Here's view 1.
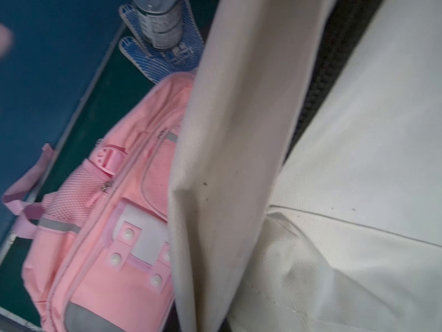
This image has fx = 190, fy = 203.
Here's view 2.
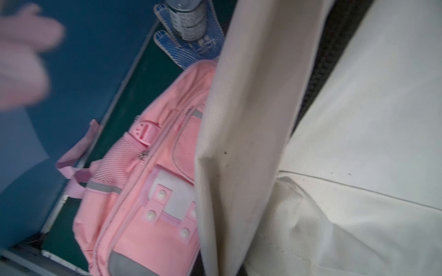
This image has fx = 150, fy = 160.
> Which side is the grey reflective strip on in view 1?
left
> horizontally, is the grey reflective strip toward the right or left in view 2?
left
